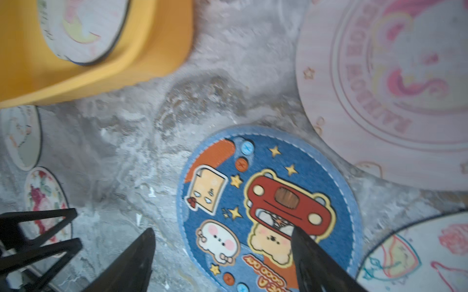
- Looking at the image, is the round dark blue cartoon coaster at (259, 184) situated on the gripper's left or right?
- Right.
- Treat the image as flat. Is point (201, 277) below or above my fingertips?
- Below.
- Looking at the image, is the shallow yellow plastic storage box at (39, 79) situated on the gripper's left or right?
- Left.
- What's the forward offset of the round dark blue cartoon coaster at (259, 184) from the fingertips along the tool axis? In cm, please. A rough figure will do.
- Approx. 7 centimeters.
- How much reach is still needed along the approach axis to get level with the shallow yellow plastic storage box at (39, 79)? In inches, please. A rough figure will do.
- Approx. 9 inches.
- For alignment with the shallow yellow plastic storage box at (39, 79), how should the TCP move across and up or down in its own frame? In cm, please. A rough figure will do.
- 33 centimeters to the left, 6 centimeters up.
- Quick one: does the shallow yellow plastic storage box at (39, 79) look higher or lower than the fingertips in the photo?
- Higher.
